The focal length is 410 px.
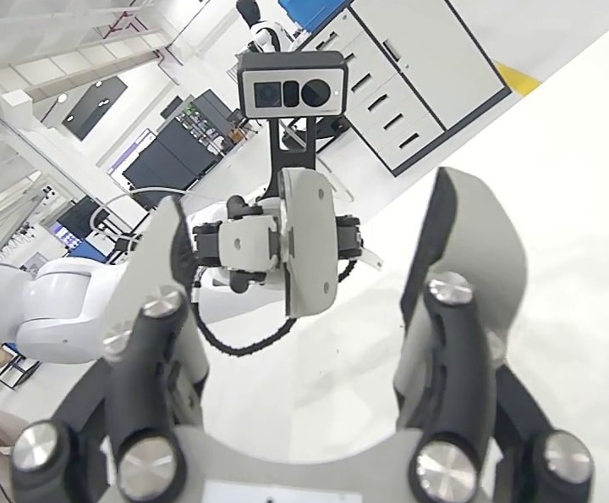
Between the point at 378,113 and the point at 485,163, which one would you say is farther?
the point at 378,113

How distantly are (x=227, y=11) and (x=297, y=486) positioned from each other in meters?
6.42

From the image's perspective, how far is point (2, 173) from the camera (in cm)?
525.4

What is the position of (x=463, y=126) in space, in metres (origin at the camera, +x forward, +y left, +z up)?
(2.184, -0.900, 0.690)

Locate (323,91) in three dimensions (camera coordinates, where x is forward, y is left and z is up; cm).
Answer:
(24.1, -1.4, 10.0)

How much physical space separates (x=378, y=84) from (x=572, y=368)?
81.89 inches

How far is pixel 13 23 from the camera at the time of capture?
13.839 ft

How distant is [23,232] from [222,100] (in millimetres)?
3211

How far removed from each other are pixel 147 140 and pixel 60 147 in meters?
1.16

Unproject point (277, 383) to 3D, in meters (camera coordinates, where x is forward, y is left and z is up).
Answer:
(1.985, 0.116, -0.615)

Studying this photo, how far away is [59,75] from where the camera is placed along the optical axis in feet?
16.37

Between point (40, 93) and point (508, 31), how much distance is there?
5.41 metres

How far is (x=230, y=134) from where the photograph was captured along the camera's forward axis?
5.31 metres

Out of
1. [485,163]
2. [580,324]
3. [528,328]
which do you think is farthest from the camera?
[485,163]

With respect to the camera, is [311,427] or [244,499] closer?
[244,499]

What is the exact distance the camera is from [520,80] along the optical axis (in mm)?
2121

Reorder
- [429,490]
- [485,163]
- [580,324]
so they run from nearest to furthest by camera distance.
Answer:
[429,490], [580,324], [485,163]

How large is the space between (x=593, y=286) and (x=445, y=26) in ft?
6.83

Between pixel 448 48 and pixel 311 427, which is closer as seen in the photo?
pixel 311 427

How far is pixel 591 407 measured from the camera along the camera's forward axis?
0.25 meters

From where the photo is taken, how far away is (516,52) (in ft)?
7.72

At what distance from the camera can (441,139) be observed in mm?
2223

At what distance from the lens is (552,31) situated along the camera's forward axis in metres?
2.17
